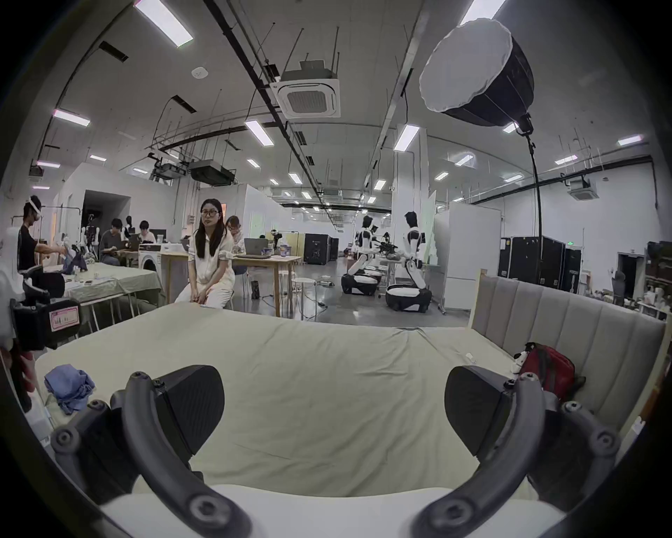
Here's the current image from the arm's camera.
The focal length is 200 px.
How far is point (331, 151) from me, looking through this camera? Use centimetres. 672.1 centimetres.
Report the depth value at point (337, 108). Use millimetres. 2645 millimetres.
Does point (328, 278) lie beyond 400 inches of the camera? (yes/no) No.
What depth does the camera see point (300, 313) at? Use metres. 2.533 metres.
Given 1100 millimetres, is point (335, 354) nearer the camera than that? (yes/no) Yes.
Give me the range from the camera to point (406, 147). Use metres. 3.988 metres.
